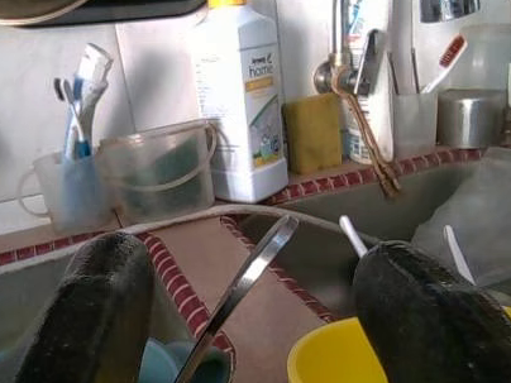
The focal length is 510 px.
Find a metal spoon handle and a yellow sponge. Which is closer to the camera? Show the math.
Metal spoon handle: at (259, 257), depth: about 12.3 cm
Yellow sponge: at (313, 116), depth: about 63.3 cm
Depths: 12.3 < 63.3
Closer to the camera: metal spoon handle
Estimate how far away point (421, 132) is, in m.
0.658
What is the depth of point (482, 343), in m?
0.065
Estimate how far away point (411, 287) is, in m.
0.081
